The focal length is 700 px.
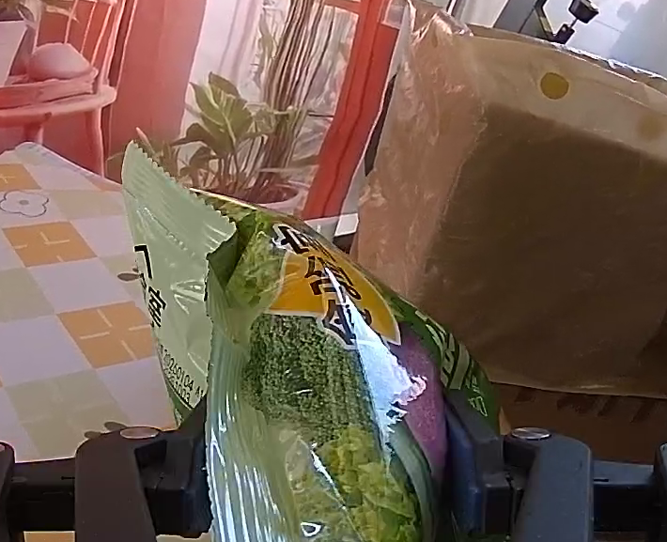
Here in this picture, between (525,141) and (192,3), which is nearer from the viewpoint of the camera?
(525,141)

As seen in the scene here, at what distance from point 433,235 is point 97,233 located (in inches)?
12.35

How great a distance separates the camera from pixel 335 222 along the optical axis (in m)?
1.295

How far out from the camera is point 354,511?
11.3 cm

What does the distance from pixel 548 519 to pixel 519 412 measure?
0.237 m

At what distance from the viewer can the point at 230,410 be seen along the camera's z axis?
4.89 inches

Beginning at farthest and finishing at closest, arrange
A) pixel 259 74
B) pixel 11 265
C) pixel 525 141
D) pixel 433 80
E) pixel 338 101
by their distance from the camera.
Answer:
pixel 338 101
pixel 259 74
pixel 11 265
pixel 433 80
pixel 525 141

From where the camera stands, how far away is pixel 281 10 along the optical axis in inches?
38.74

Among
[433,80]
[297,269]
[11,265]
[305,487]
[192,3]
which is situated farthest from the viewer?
[192,3]

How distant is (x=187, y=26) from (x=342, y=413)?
88.5 cm

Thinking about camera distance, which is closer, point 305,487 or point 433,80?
point 305,487

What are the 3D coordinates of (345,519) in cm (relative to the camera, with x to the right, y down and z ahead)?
(0.2, 4.2, 11.3)

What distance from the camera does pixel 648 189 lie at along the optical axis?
0.250 meters

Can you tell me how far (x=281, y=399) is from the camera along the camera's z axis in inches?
4.86

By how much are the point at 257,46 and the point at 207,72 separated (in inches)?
3.52

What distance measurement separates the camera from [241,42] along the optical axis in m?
0.975

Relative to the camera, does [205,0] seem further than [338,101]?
No

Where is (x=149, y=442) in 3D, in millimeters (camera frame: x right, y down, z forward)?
(-29, 27, 106)

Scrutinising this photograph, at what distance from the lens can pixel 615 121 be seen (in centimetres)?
24.3

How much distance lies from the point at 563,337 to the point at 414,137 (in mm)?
111

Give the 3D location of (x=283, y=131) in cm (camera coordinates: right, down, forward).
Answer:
(-8.1, -22.5, 111.4)

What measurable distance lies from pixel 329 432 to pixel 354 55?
106.9 centimetres

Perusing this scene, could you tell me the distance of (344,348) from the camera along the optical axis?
12.6 centimetres
